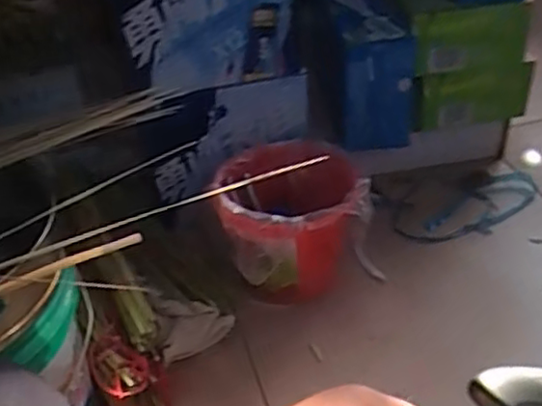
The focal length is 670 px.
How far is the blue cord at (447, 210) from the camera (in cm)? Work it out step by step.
Endpoints: (375, 205), (534, 182)
Real size: about 28.8 cm
Size in pixels = sqrt((534 - 375)^2 + (205 - 182)^2) = 161 px
Depth = focal length * real size / size in pixels = 670 * 28.8 / 161 = 119.9 cm
